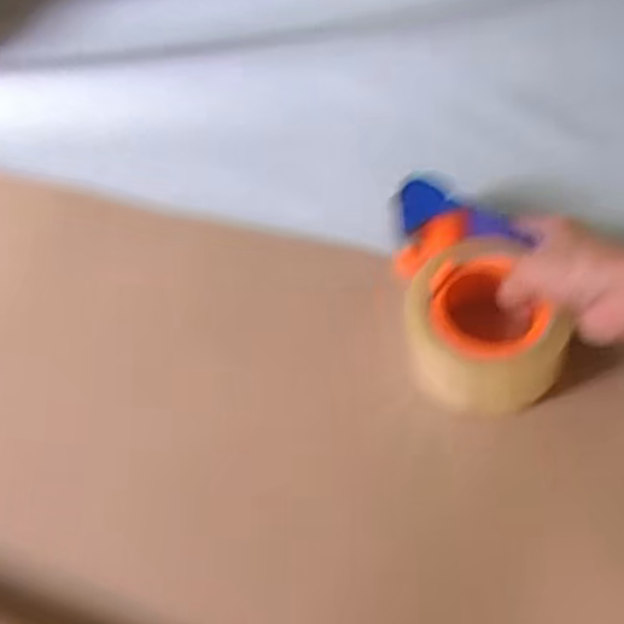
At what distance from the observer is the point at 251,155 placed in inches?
26.42

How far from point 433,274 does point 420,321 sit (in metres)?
0.032

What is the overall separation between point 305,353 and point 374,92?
0.865 ft

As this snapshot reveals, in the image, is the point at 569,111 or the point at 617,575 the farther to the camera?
the point at 569,111

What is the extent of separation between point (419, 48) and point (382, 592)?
46.3 cm

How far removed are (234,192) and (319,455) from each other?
27.7 cm

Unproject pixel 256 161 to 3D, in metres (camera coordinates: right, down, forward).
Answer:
(-0.049, -0.133, 0.675)

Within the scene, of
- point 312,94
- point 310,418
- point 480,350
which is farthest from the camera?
point 312,94

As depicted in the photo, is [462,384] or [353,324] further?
[353,324]

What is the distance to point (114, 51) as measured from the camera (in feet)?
2.376

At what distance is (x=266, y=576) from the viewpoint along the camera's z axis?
0.496m

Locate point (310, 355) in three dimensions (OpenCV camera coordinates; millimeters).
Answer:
(-1, 31, 540)

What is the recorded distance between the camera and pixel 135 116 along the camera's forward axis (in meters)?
0.658

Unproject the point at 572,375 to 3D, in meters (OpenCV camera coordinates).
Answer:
(0.176, 0.043, 0.520)

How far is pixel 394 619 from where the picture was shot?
48.5 cm

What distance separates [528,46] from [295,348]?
0.362 meters

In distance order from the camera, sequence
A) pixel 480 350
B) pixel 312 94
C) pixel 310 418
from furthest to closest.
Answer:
pixel 312 94 → pixel 310 418 → pixel 480 350

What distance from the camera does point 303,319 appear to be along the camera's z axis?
54.8 cm

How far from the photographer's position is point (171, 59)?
2.273 ft

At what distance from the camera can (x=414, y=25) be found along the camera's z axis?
69.7 centimetres

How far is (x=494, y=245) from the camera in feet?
1.660

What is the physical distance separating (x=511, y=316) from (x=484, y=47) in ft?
0.976

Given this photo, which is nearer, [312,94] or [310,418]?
[310,418]
